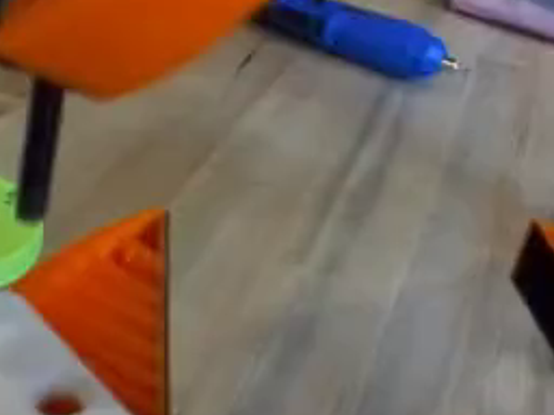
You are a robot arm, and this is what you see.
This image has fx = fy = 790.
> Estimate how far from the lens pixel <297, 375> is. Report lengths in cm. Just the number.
40.2
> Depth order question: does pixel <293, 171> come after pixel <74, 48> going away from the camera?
Yes.
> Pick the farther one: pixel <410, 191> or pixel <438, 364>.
pixel <410, 191>
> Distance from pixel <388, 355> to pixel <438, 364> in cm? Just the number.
2.6
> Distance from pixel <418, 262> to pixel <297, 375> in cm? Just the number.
13.7
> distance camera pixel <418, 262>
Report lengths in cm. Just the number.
50.5
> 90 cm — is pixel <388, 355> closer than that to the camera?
Yes.
